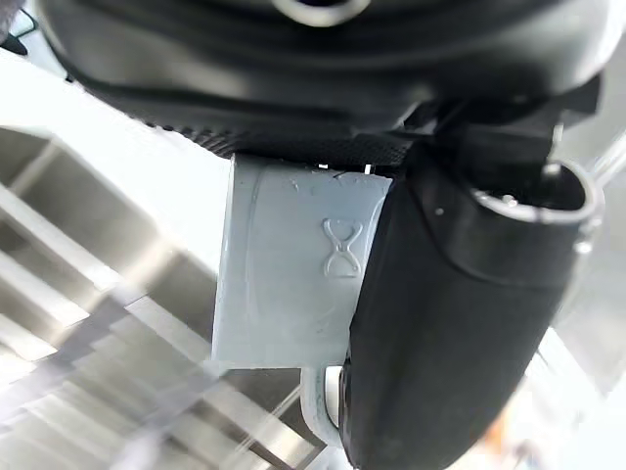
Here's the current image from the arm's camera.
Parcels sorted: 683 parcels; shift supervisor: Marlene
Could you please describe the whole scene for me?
Black parts of a gripper or robot wrist fill the top and right of this close-up view. Next to them is a flat, pale grey item with a raised mark. The background is bright and blurry, with white areas and a grey region crossed by light stripes.

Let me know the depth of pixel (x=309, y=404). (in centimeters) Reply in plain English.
It's 9.2 centimetres away.

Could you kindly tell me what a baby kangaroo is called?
A baby kangaroo is called a joey.

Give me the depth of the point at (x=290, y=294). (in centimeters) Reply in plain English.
Looks like 7.9 centimetres.

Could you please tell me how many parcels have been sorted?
683 parcels

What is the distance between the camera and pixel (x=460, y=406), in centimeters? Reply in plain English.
Pixel (x=460, y=406) sits about 6.1 centimetres away.

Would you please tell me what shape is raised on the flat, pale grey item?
It has a raised outline shaped like an hourglass.

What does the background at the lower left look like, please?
Blurry grey with light stripes

